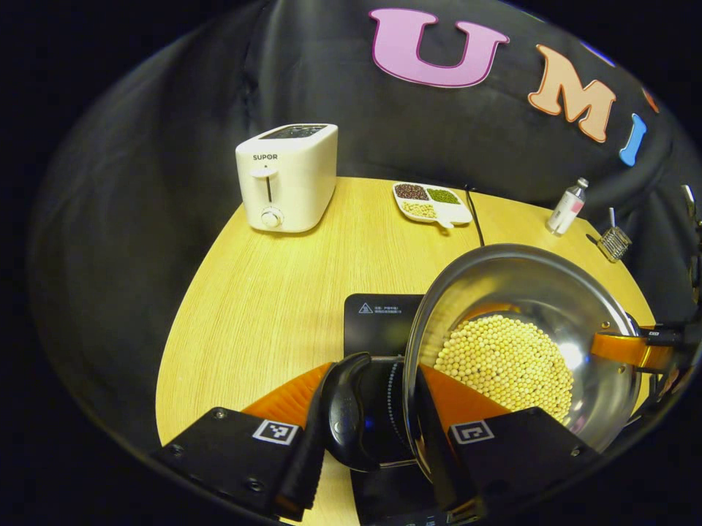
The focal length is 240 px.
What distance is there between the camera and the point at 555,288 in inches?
6.50

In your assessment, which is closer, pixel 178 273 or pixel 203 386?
pixel 203 386

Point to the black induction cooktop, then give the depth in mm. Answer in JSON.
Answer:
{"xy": [379, 329], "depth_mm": 204}

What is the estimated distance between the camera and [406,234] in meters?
0.384

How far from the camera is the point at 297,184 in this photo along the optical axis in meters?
0.298

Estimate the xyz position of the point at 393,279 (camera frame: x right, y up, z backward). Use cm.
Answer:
(5.7, -2.5, -31.2)

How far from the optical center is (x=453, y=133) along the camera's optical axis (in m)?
0.449

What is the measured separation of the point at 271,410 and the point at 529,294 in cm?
23.8

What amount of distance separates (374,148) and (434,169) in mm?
170

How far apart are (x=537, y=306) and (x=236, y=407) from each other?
1.095 feet

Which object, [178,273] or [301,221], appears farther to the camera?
[178,273]

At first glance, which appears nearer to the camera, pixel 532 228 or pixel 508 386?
pixel 508 386

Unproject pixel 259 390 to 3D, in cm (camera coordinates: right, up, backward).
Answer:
(-9.9, -14.7, -19.5)

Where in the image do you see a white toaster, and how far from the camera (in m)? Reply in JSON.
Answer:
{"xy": [287, 176], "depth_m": 0.286}

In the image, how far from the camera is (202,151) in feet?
1.218

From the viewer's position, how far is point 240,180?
0.986 feet

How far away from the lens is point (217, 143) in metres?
0.403

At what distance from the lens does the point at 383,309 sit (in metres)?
0.220

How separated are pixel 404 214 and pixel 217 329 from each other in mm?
360
